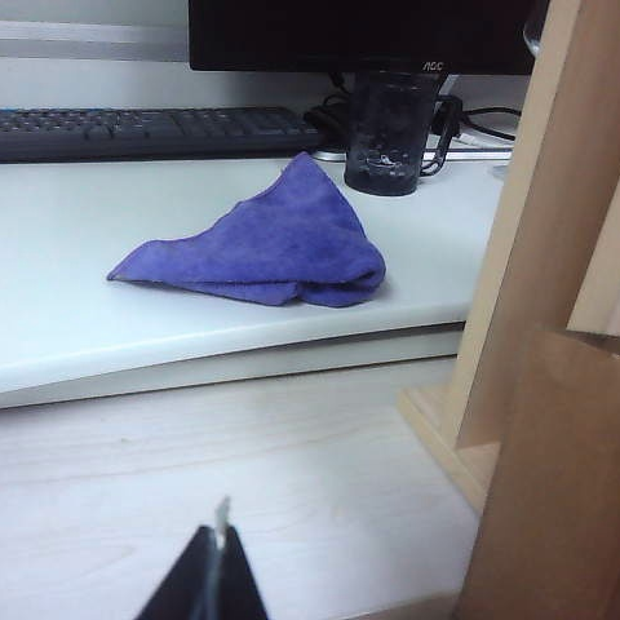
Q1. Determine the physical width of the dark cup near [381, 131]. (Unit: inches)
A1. 2.8 inches

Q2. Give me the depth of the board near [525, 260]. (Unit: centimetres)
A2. 27.4 centimetres

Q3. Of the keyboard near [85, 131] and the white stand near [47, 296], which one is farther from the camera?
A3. the keyboard

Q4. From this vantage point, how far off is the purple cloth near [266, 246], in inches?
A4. 14.5 inches

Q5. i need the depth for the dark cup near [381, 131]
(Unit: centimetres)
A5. 52.7 centimetres

